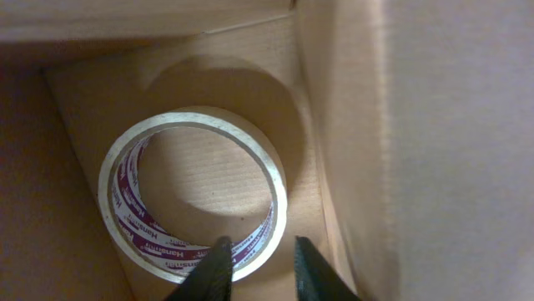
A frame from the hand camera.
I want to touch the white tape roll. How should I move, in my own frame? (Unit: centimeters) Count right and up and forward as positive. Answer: [-5.1, -4.0, +3.4]
